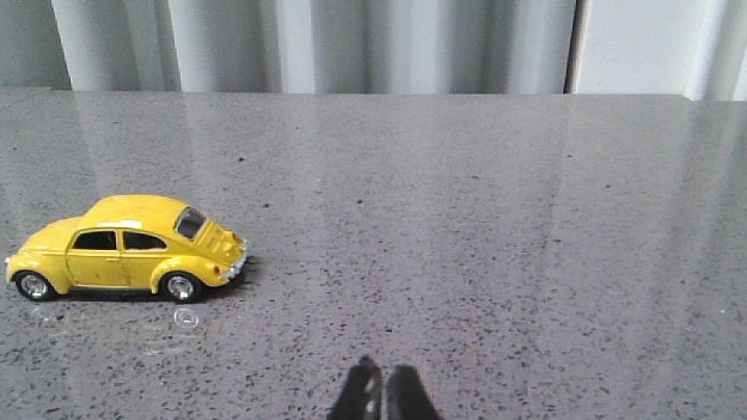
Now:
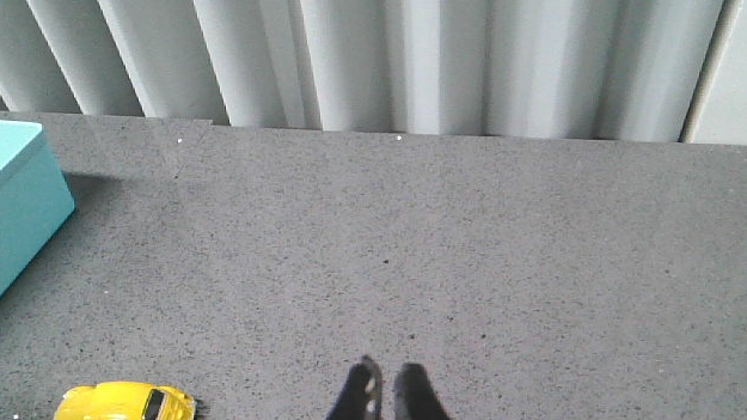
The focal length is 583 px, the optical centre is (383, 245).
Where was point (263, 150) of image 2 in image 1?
[107, 99]
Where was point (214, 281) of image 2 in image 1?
[2, 175]
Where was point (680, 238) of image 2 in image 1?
[578, 140]
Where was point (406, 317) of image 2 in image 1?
[262, 193]
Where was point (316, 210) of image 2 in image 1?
[161, 131]
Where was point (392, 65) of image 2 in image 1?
[264, 16]
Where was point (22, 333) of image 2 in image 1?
out of view
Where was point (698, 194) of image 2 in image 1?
[590, 117]
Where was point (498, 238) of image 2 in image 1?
[380, 144]
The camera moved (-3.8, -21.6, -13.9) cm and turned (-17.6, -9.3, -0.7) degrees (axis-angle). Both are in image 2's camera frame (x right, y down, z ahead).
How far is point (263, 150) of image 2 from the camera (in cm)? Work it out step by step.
In image 1: (107, 99)
Lens distortion: small
With the camera's turn undone = (107, 99) rotated by (17.6, 9.3, 0.7) degrees = (191, -100)
Disparity in y = -100 - 150 = -250 px
Pixels from centre = -100 - 245 = -345 px
Depth = (focal length * move down - pixels from centre * move ahead) / disparity = (583 * (-21.6) - (-345) * (-13.9)) / (-250) = (-12592.8 - 4795.5) / (-250) = -17388.3 / (-250) = 69.6 cm
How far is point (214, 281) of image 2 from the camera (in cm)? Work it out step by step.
In image 1: (2, 175)
Lens distortion: small
With the camera's turn undone = (2, 175) rotated by (17.6, 9.3, 0.7) degrees = (102, -9)
Disparity in y = -9 - 281 = -290 px
Pixels from centre = -9 - 245 = -254 px
Depth = (focal length * move down - pixels from centre * move ahead) / disparity = (583 * (-21.6) - (-254) * (-13.9)) / (-290) = (-12592.8 - 3530.6) / (-290) = -16123.4 / (-290) = 55.6 cm
